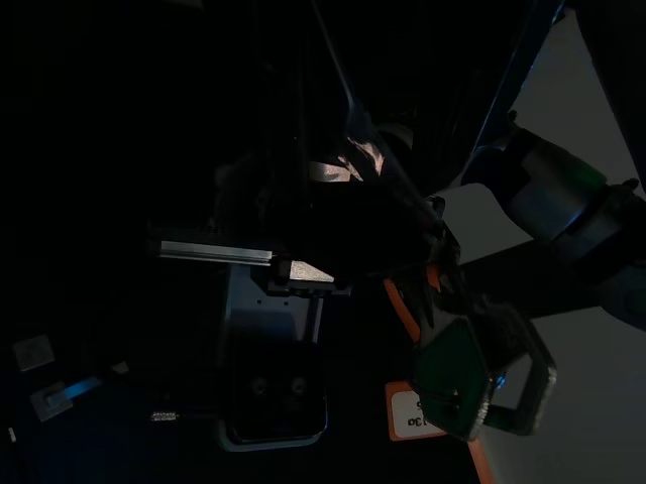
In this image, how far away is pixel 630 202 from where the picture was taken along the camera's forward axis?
11.59 inches

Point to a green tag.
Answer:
[451,391]

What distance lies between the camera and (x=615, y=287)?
309 millimetres

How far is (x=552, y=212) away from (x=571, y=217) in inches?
0.54

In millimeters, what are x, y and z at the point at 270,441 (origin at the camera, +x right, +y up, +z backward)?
(-23, -85, -176)

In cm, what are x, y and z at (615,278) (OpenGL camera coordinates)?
(22.5, -2.3, -30.6)

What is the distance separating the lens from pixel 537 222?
328 millimetres

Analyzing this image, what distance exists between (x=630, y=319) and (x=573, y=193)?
0.110 metres

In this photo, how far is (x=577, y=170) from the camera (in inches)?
12.14

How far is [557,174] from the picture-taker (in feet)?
1.017

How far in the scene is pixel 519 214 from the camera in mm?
336

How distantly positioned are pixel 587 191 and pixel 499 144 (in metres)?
0.076

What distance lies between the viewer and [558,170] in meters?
0.310

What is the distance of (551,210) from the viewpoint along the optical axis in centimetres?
31.6

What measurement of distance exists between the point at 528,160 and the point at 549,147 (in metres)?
0.019

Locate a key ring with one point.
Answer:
[520, 387]
